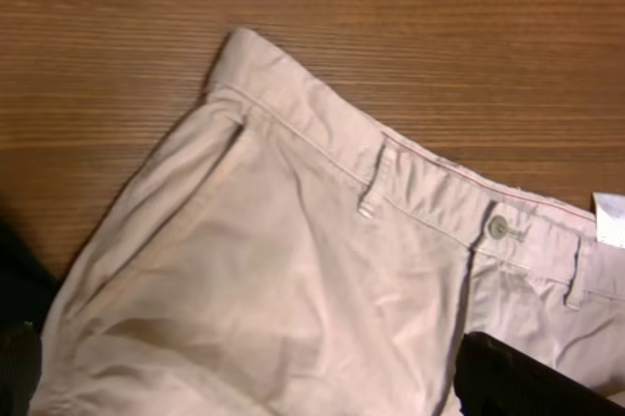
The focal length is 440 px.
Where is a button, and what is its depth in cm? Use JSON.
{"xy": [498, 226], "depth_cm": 32.4}
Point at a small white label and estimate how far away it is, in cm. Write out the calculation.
Location: (614, 230)
Opposite edges: (612, 195), (615, 246)
Apparent size = sqrt((615 - 612)^2 + (246 - 195)^2) = 51 px
Actual size: about 4.2 cm
Depth = focal length * actual size / apparent size = 440 * 4.2 / 51 = 36.2 cm
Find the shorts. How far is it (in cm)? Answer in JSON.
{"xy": [298, 259], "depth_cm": 29.2}
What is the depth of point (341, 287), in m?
0.300
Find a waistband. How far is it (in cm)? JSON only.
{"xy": [542, 240], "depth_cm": 33.3}
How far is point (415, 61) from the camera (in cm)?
31.3
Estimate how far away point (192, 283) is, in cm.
27.5
